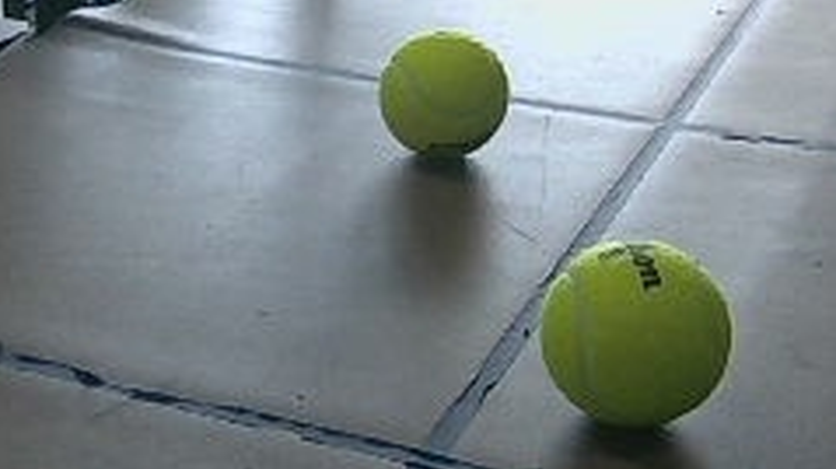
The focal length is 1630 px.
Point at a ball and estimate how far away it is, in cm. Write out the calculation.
Pixel: (634, 330)
Edges: (540, 336), (729, 336)
Apparent span = 729 − 540 = 189 px
True span ≈ 6.5 cm
Depth = focal length × true span / apparent span = 1630 × 6.5 / 189 = 56.1 cm
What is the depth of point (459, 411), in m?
0.597
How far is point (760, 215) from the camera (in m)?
0.786
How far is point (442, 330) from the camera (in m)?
0.659
